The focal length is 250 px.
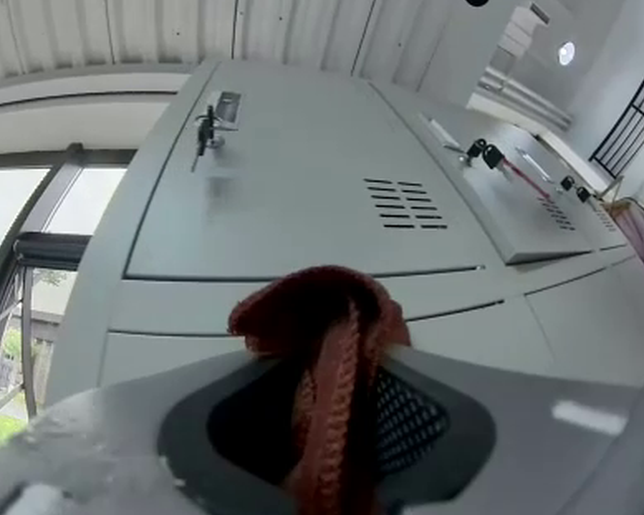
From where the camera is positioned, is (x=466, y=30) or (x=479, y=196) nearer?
(x=479, y=196)

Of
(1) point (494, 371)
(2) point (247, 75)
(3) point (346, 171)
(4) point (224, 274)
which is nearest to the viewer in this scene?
(1) point (494, 371)

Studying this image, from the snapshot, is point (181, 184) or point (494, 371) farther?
point (181, 184)

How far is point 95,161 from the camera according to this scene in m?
1.026

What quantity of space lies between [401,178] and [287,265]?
0.520 feet

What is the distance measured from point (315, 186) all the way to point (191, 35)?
1.475m

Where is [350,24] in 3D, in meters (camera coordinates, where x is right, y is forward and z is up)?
(0.175, 1.016, 1.282)

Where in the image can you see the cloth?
(330, 378)

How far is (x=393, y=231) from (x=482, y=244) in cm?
9.5

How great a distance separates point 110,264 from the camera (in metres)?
0.121

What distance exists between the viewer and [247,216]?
16.6 centimetres

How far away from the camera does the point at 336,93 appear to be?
0.339 metres

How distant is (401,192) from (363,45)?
149.1cm

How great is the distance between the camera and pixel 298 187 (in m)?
0.195

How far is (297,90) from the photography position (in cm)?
31.6

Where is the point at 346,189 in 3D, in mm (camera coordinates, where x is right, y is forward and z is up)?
(22, 208, 58)

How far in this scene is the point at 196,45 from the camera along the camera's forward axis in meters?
0.952

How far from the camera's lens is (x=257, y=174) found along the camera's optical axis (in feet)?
0.630
